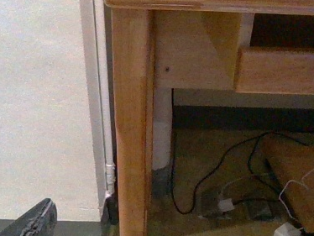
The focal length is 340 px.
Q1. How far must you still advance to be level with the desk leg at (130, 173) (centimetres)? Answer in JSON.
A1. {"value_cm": 29.5}

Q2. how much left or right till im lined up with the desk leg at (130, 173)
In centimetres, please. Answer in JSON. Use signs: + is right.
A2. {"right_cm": -4.7}

